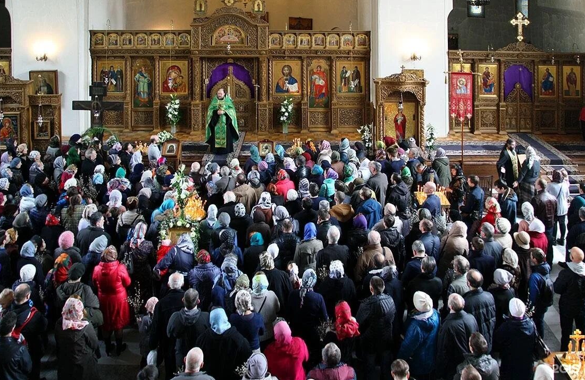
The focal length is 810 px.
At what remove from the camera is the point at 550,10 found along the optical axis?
1082 inches

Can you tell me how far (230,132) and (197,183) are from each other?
5301 millimetres

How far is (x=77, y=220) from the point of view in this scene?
12.3 m

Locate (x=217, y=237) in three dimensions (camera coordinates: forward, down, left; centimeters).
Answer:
(1107, 64, 103)

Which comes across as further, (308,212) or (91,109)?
(91,109)

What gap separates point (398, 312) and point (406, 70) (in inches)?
583

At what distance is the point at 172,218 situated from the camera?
11754 millimetres

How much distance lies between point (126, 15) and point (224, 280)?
67.1ft

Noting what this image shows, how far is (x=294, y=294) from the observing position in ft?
30.7

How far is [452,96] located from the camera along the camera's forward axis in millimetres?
24853

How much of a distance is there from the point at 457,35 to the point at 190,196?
19.0m

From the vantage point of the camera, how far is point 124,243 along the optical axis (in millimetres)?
11222

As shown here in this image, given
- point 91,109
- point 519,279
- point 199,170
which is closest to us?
point 519,279

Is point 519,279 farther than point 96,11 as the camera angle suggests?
No

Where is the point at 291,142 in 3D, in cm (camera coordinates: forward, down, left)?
(2333, -136, 2)

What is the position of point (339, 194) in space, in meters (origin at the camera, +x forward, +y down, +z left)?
(12.86, 0.07, -0.74)

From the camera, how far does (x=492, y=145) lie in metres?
22.8

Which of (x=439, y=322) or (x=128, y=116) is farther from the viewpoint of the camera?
(x=128, y=116)

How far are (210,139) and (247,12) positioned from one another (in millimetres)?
6085

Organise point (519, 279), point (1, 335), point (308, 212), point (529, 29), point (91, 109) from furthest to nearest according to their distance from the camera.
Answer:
point (529, 29), point (91, 109), point (308, 212), point (519, 279), point (1, 335)

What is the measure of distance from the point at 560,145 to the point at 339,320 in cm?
1634

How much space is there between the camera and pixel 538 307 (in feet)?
33.1

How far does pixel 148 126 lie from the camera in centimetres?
2544
